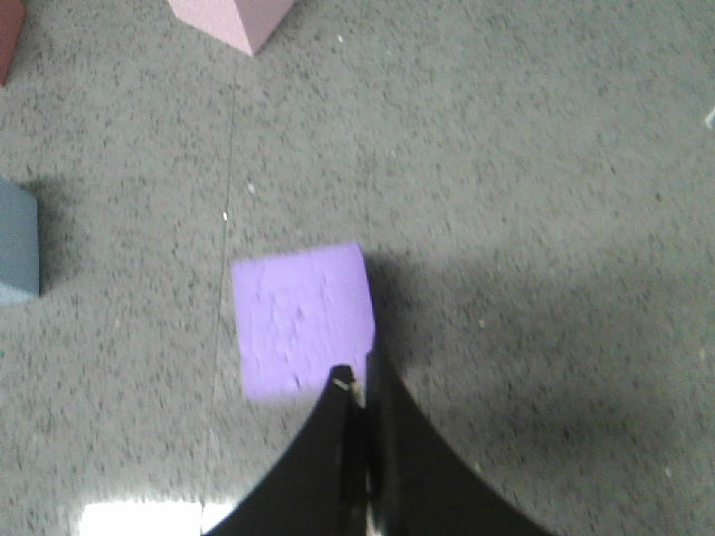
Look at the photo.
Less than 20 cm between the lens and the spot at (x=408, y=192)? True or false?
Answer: false
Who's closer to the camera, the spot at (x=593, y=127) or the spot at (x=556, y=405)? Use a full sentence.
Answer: In the depth comparison of the spot at (x=593, y=127) and the spot at (x=556, y=405), the closer one is the spot at (x=556, y=405).
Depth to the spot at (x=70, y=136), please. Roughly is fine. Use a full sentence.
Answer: The z-distance from the camera to the spot at (x=70, y=136) is 33 cm.
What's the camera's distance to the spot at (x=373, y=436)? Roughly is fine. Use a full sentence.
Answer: The camera's distance to the spot at (x=373, y=436) comes out to 9 cm.
